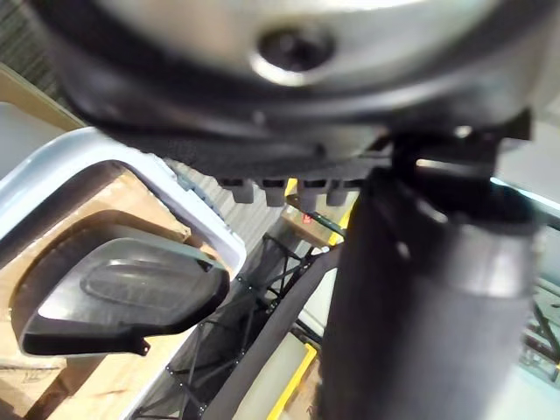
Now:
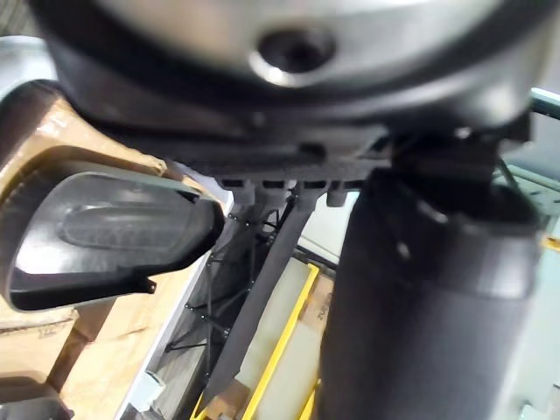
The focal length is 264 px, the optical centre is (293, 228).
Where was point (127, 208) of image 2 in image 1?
[147, 268]
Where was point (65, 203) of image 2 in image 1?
[97, 258]
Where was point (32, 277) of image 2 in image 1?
[46, 321]
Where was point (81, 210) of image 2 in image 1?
[107, 265]
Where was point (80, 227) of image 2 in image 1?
[101, 280]
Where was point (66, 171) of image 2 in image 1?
[110, 232]
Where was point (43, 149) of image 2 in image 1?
[96, 211]
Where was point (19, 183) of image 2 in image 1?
[68, 237]
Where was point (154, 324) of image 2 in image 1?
[134, 387]
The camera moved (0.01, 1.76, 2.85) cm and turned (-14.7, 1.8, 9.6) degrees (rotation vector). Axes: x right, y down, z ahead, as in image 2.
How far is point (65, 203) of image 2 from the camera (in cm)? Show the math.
Same point in image 1: (97, 258)
Lens distortion: small
Corrected for the turn = (97, 258) rotated by (14.7, -1.8, -9.6) degrees = (89, 224)
Shift in x = 89 - 65 = 24 px
Pixels from centre = 89 - 293 = -204 px
Depth = (focal length * move right - pixels from centre * move ahead) / shift = (264 * 0.01 - (-204) * 2.85) / 24 = (2.64 - (-581.4)) / 24 = 584.04 / 24 = 24.3 cm
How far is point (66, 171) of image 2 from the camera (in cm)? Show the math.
Same point in image 1: (110, 232)
Lens distortion: small
Corrected for the turn = (110, 232) rotated by (14.7, -1.8, -9.6) degrees = (92, 196)
Shift in x = 92 - 66 = 26 px
Pixels from centre = 92 - 293 = -201 px
Depth = (focal length * move right - pixels from centre * move ahead) / shift = (264 * 0.01 - (-201) * 2.85) / 26 = (2.64 - (-572.85)) / 26 = 575.49 / 26 = 22.1 cm
